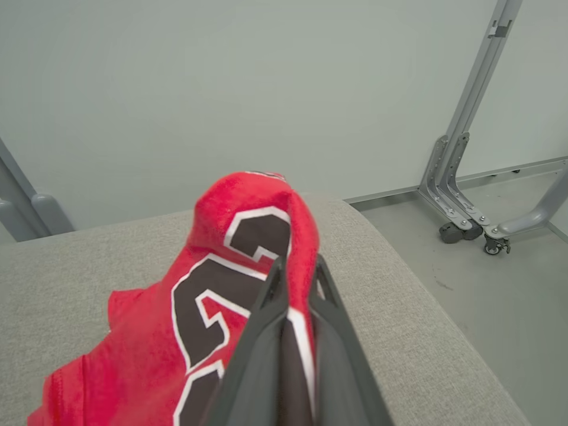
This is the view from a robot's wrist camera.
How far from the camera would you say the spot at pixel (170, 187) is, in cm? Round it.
The depth is 62 centimeters.
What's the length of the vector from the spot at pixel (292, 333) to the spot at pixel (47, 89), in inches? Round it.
Straight line: 23 inches.
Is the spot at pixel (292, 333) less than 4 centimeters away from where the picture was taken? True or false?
false
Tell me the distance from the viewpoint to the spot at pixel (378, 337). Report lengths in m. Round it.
The depth is 0.21 meters.
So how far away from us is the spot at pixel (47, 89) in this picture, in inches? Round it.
I'd estimate 18 inches.
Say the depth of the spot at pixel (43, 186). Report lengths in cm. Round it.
Approximately 55 centimeters.
